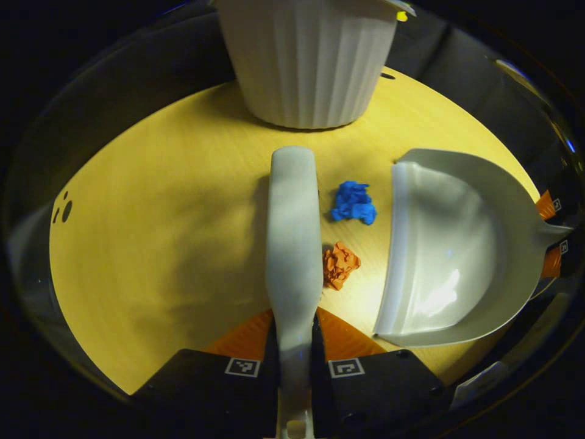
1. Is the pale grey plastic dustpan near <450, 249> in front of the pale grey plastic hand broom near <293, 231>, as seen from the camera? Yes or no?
no
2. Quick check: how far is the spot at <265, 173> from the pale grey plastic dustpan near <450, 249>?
213 mm
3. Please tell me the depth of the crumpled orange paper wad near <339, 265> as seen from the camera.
142 mm
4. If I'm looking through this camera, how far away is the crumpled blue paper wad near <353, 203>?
161 mm
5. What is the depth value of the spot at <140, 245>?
163 mm
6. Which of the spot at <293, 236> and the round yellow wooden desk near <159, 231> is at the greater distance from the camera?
the round yellow wooden desk near <159, 231>
